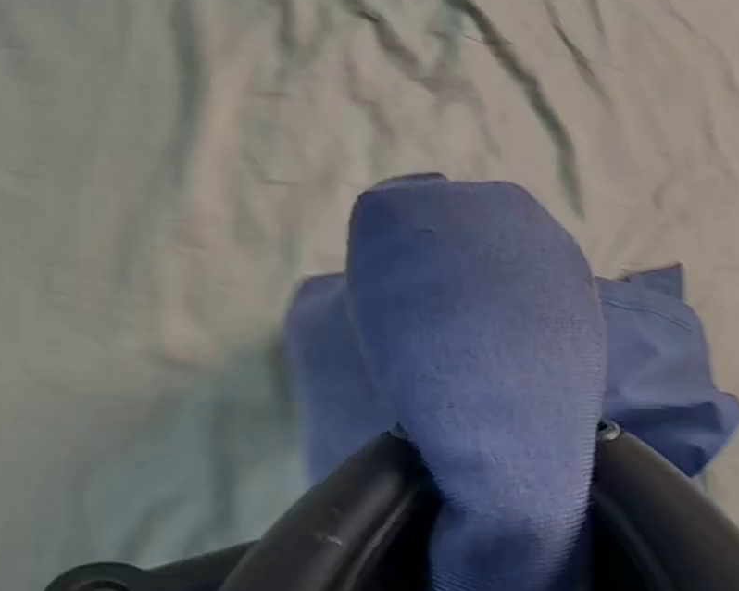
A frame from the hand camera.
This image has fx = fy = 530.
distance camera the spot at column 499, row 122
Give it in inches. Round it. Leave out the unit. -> 13
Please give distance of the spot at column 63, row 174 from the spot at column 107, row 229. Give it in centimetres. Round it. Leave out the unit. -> 5
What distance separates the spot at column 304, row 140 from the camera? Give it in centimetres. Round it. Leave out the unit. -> 31
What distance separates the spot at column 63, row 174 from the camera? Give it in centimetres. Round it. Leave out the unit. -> 29
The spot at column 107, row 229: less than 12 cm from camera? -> Nope.
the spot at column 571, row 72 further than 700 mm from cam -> Nope.
